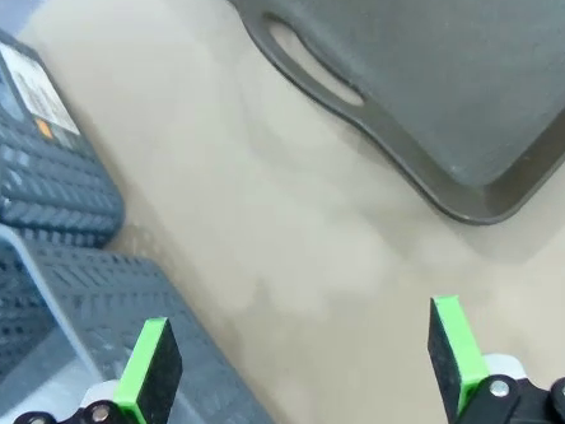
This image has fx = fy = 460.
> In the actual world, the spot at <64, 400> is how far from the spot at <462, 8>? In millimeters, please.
392 millimeters.
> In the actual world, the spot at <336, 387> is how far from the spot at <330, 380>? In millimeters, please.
6 millimeters.
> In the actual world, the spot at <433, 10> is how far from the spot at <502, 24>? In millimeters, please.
44 millimeters.
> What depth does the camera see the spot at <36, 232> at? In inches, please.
9.0 inches.
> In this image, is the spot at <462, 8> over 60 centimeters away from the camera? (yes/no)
No.
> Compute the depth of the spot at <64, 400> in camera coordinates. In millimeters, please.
306 millimeters.
